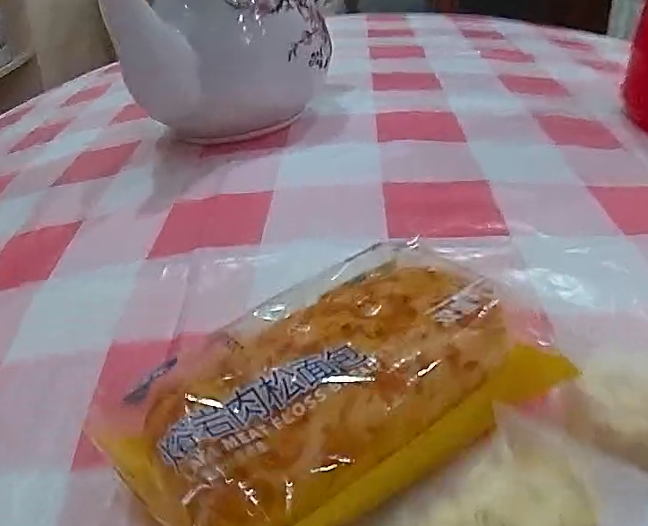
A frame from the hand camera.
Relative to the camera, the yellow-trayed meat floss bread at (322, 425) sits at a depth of 0.107 meters.
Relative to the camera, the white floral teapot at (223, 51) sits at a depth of 0.293 meters.
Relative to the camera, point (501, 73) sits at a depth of 0.443 meters.
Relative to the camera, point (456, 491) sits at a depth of 0.106 meters.
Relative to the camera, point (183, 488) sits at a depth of 0.100 meters.
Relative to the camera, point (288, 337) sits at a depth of 0.128 meters.
